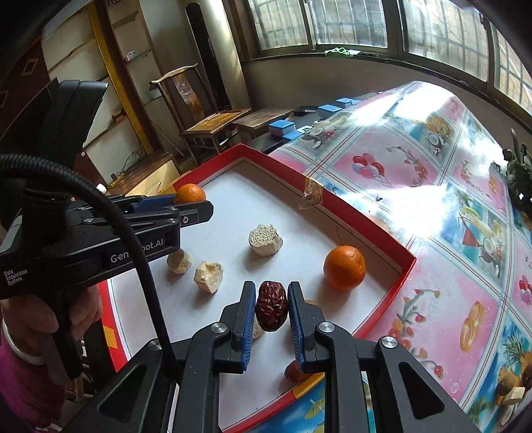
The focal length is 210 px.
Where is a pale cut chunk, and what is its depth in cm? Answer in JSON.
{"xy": [209, 272], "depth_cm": 16.7}
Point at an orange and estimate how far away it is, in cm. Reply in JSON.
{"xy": [344, 266], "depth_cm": 14.0}
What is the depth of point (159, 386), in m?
0.048
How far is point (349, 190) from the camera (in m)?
0.233
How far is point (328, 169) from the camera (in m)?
0.251
